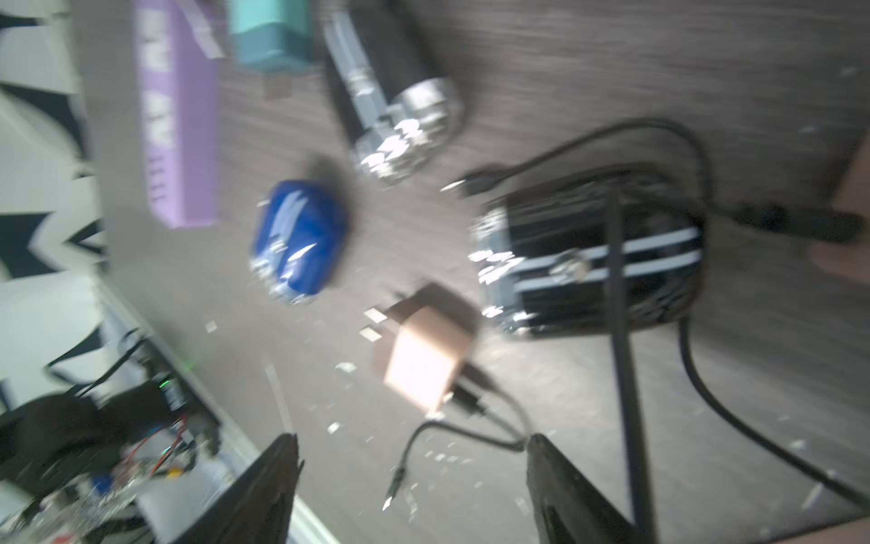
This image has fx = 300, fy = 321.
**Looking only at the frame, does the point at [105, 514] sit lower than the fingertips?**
Yes.

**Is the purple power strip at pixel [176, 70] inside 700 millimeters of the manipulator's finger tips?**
Yes.

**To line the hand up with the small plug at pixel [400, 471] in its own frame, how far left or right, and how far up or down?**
Left by 15 millimeters, down by 125 millimeters.

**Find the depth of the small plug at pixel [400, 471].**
216 millimeters.

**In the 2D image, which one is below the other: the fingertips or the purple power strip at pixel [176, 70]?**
The fingertips.

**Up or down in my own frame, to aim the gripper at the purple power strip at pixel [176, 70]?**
Up.

